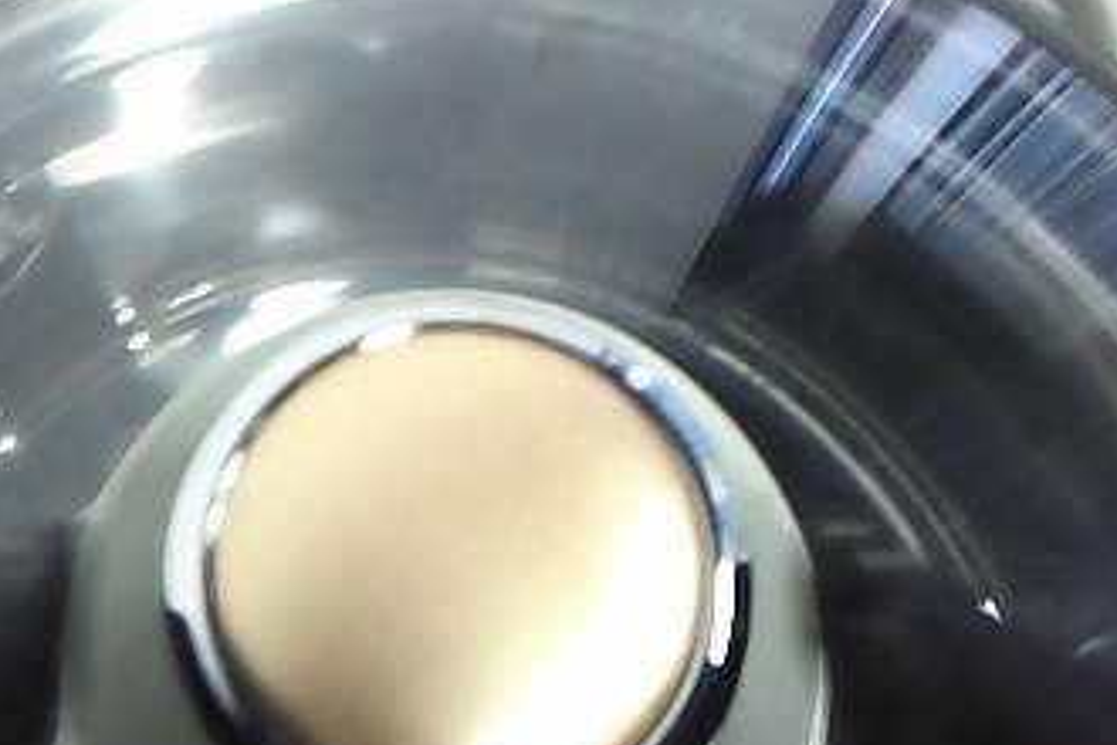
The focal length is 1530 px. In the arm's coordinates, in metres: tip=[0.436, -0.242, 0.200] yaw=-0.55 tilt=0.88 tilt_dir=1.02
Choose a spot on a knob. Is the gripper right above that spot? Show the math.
Knob: pixel (465, 611)
Spot straight below the gripper: (447, 566)
Gap right in the picture ≈ 0.001 m
Gap up in the picture ≈ -0.007 m
Picture right, in the arm's axes = (cos(yaw), sin(yaw)) = (cos(-0.55), sin(-0.55)) = (0.853, -0.523)
Picture up, in the arm's axes = (-sin(yaw), cos(yaw)) = (0.523, 0.853)
Move = gap right × picture right + gap up × picture up = 0.001 × (0.853, -0.523) + (-0.007) × (0.523, 0.853) = (-0.003, -0.006) m
Goal = tip + move = (0.436, -0.242) + (-0.003, -0.006) = (0.433, -0.248) m
Distance to move = √((-0.003)² + (-0.006)²) = 0.007 m
Lined up (within 0.02 m)? 0.007 < 0.02, so yes
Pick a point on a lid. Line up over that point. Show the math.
Lid: pixel (360, 120)
Spot straight below the gripper: (447, 566)
Gap right in the picture ≈ -0.012 m
Gap up in the picture ≈ 0.083 m
Picture right, in the arm's axes = (cos(yaw), sin(yaw)) = (cos(-0.55), sin(-0.55)) = (0.853, -0.523)
Picture up, in the arm's axes = (-sin(yaw), cos(yaw)) = (0.523, 0.853)
Move = gap right × picture right + gap up × picture up = -0.012 × (0.853, -0.523) + 0.083 × (0.523, 0.853) = (0.033, 0.077) m
Goal = tip + move = (0.436, -0.242) + (0.033, 0.077) = (0.469, -0.165) m
Distance to move = √(0.033² + 0.077²) = 0.084 m
Already lined up (within 0.02 m)? 0.084 ≥ 0.02, so no
